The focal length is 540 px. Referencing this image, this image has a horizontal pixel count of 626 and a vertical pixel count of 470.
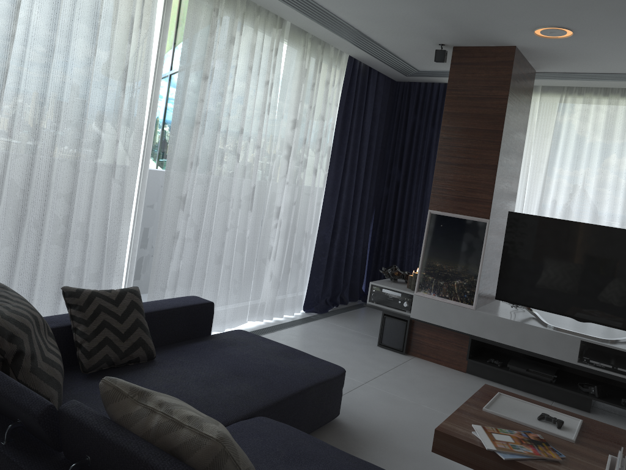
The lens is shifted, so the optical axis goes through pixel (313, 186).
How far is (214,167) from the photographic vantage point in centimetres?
401

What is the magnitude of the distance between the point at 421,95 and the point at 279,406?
4284mm

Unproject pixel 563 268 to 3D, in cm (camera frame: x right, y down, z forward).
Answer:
(185, 60, 400)

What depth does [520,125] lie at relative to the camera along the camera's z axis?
459 cm

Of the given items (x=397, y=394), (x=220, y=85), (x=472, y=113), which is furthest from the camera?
(x=472, y=113)

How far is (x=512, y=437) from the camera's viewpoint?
2311 mm

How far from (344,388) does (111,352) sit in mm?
1655

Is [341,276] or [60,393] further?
[341,276]

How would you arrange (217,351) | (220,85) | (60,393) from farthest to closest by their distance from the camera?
1. (220,85)
2. (217,351)
3. (60,393)

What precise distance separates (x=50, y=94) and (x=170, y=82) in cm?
99

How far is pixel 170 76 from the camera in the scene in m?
3.81

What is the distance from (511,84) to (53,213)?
11.0ft

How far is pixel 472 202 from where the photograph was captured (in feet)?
13.9

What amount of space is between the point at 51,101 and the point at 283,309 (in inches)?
110

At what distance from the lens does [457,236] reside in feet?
14.0

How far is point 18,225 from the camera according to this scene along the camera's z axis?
2.84 m

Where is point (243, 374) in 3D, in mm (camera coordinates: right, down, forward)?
(-340, 919, 2642)

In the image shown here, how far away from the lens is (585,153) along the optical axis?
206 inches

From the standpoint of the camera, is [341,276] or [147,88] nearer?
[147,88]

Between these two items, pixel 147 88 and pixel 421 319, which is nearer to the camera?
pixel 147 88

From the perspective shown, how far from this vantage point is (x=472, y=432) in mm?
2329

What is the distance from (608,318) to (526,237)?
78cm

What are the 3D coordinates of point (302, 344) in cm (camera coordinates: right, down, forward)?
(-8, 126, 430)
